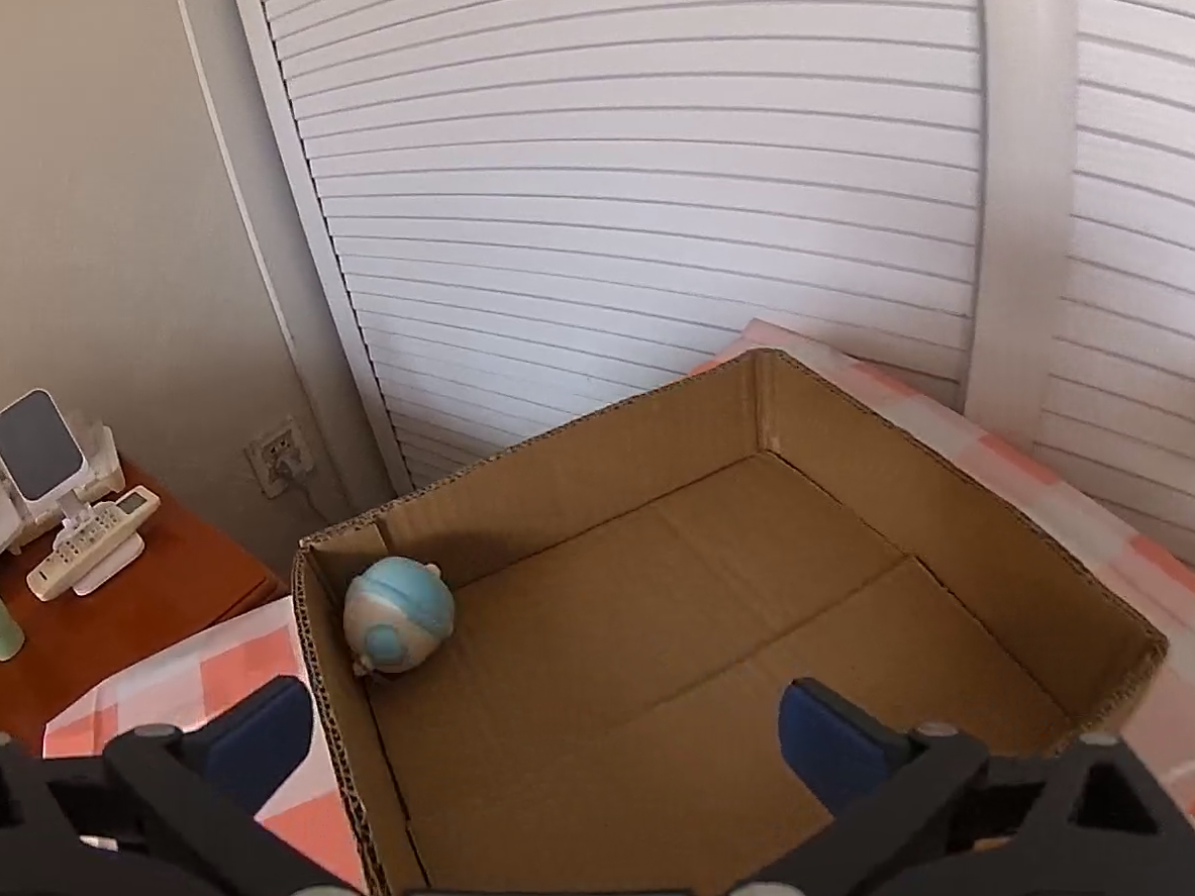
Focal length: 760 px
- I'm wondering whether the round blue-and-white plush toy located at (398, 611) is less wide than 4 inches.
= Yes.
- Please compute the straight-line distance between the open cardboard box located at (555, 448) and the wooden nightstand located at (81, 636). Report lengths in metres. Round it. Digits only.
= 0.41
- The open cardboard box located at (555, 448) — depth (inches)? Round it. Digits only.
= 14
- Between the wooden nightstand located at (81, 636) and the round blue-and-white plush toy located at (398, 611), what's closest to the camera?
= round blue-and-white plush toy
